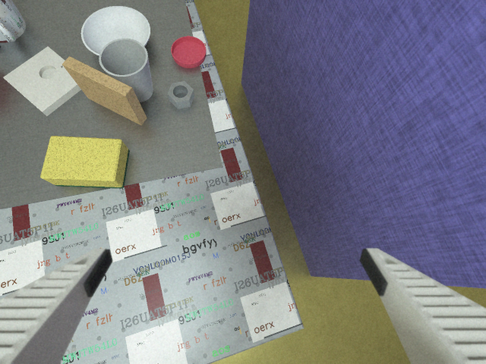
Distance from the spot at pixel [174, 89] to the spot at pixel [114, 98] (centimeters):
10 cm
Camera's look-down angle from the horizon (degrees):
72 degrees
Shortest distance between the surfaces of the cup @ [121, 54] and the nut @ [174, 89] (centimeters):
3 cm
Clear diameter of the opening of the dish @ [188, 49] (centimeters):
6 cm
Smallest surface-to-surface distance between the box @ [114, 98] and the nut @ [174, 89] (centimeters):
5 cm
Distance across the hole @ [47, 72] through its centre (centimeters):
3 cm
